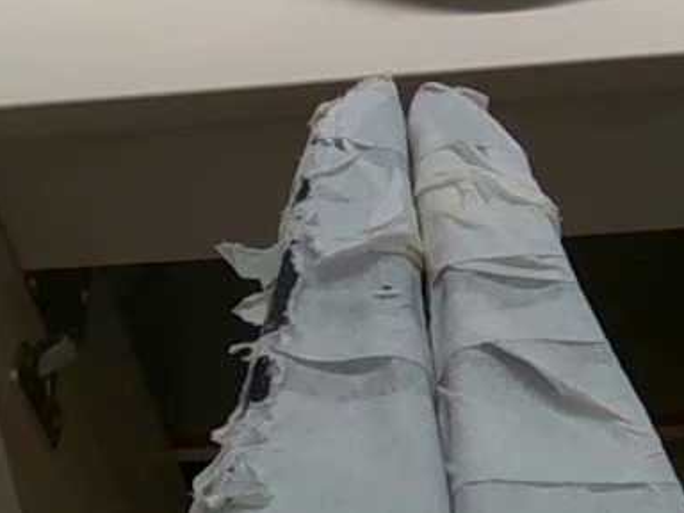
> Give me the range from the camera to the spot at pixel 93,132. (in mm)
around 418 mm
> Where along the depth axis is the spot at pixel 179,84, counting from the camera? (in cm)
around 40.6 cm
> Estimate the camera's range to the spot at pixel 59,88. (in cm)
around 41.2 cm
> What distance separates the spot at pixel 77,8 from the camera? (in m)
around 0.443 m
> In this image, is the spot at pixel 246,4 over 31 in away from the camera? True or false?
false
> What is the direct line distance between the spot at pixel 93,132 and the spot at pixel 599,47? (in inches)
around 7.2 in
